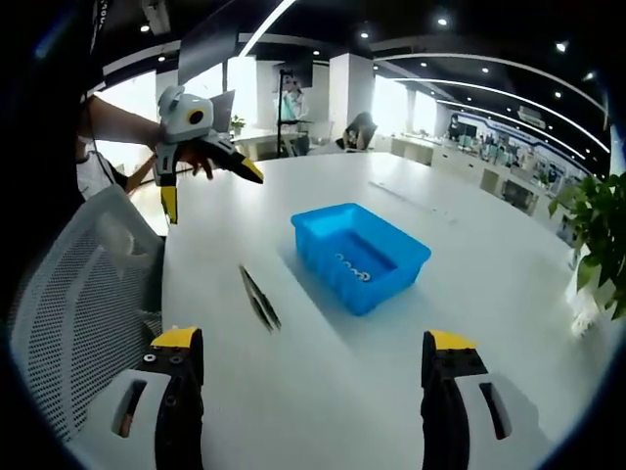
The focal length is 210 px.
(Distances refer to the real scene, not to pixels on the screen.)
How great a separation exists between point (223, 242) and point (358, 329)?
0.258m

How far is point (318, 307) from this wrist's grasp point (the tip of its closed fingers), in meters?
0.102

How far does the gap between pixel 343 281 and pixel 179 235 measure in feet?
1.076

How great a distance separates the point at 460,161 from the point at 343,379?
2.702 meters

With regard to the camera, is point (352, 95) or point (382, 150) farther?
point (352, 95)

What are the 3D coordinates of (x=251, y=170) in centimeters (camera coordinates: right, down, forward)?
(-9.8, -10.4, 29.2)

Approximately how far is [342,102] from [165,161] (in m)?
4.087

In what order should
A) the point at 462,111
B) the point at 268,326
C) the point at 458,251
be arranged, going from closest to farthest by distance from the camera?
the point at 268,326 < the point at 458,251 < the point at 462,111

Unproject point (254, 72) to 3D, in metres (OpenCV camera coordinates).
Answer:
(-1.094, -2.963, 2.684)

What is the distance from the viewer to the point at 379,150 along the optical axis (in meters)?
3.011

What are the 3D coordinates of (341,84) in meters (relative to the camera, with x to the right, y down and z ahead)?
(0.499, -2.999, 3.182)

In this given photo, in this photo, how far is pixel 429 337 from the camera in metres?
0.094

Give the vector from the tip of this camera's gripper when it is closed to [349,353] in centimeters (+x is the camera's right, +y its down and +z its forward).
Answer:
(2.9, 5.0, 5.2)

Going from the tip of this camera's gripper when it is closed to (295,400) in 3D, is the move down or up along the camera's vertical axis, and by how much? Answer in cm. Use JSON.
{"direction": "down", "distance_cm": 7.5}

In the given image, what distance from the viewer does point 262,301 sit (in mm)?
231

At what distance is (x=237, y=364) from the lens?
0.525ft

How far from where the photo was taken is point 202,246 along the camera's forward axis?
318mm

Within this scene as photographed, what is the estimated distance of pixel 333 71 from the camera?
316.7 cm

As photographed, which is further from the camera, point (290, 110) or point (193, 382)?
point (290, 110)

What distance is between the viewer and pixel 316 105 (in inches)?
136.66

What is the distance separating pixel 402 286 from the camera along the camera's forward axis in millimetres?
240

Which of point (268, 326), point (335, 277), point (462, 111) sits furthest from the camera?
point (462, 111)

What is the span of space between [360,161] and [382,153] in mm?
383

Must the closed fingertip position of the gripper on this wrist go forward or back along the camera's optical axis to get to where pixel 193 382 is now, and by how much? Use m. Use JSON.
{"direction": "back", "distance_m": 0.064}

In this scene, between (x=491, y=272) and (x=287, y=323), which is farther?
(x=491, y=272)

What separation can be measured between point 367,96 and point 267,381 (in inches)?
178.34

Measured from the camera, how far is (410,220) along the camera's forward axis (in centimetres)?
41.5
